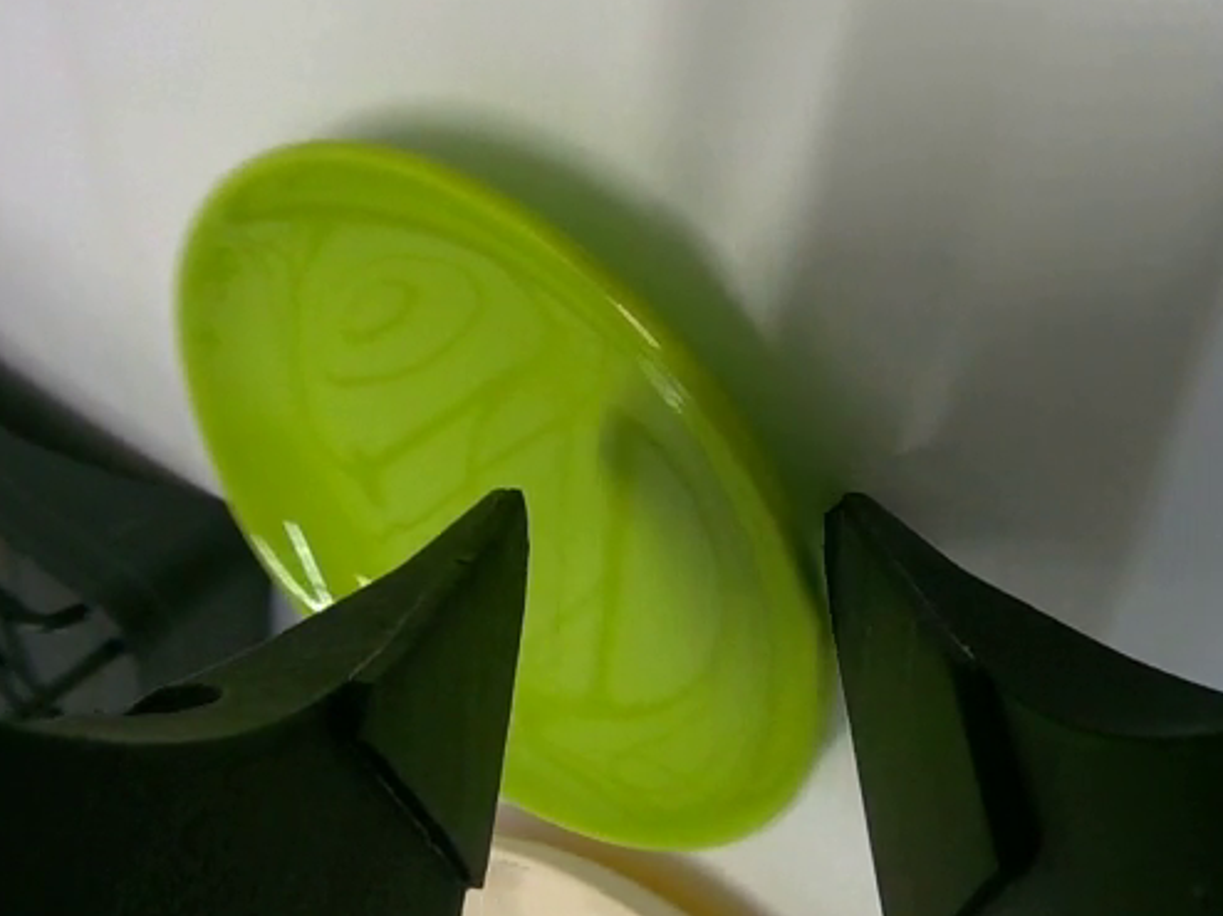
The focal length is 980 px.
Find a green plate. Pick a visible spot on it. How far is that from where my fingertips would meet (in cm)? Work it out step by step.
Where the fingertips would meet: at (678, 510), depth ≈ 14.9 cm
Green plate: at (407, 350), depth ≈ 17.3 cm
Ahead = object depth − fingertip depth = 17.3 − 14.9 = 2.4 cm
Right of the fingertips ≈ -4.9 cm
Down from the fingertips ≈ -2.5 cm
Straight-line distance = √(ahead² + right² + down²) = √(2.4² + (-4.9)² + (-2.5)²) = 6.0 cm
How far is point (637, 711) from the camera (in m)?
0.187
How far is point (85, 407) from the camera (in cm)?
29.0
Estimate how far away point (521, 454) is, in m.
0.173
